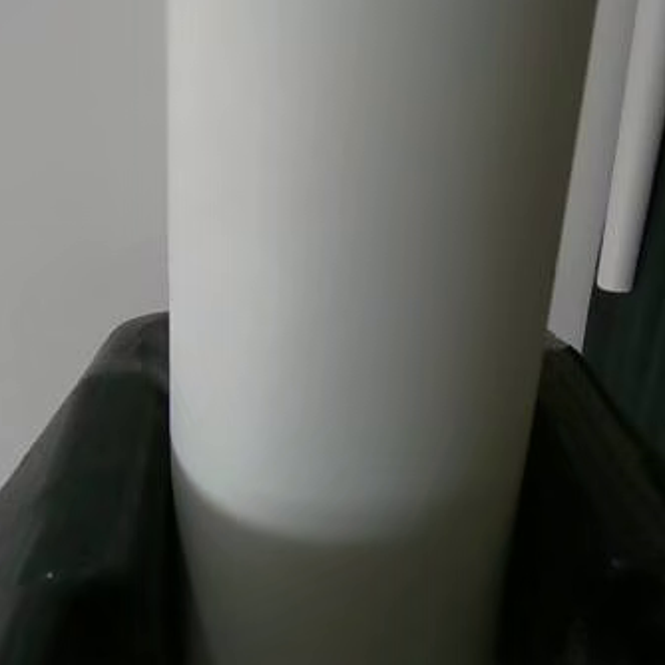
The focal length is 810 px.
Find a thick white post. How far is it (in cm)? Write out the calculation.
Pixel: (367, 466)
Opposite edges: (170, 266), (550, 266)
Span in the image = 550 − 170 = 380 px
Physical span ≈ 2.9 cm
Depth = focal length × physical span ÷ span in the image = 810 × 2.9 ÷ 380 = 6.2 cm
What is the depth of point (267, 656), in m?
0.07
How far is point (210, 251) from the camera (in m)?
0.06
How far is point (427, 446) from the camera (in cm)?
5.9
